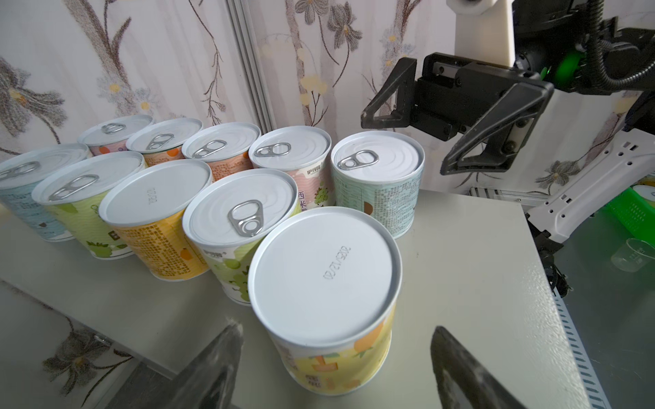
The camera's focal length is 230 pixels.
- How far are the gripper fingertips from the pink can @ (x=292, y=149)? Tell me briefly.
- It measures 15 cm.
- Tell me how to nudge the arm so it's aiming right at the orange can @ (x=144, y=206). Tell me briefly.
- 13 cm to the left and 1 cm up.
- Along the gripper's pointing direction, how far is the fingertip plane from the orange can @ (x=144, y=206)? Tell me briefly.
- Looks like 8 cm.
